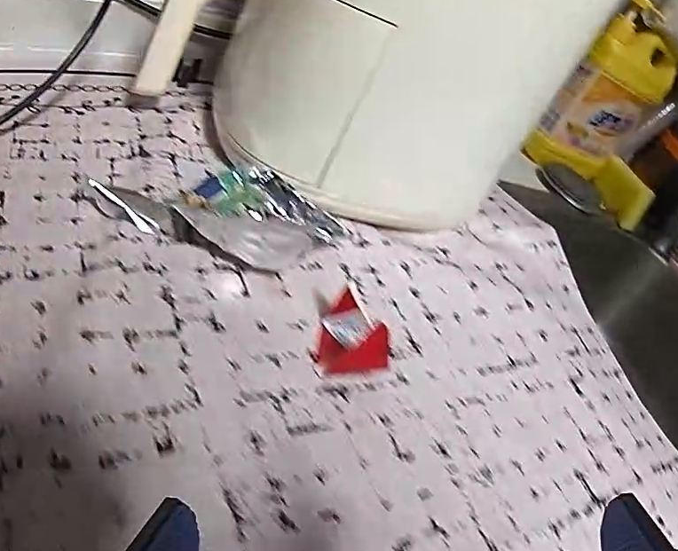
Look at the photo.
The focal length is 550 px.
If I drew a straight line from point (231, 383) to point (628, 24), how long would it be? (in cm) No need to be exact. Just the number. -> 57
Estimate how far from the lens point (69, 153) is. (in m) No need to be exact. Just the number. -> 0.31
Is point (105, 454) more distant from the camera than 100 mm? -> Yep.
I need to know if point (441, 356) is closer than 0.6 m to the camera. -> Yep.
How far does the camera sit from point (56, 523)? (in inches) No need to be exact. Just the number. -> 6
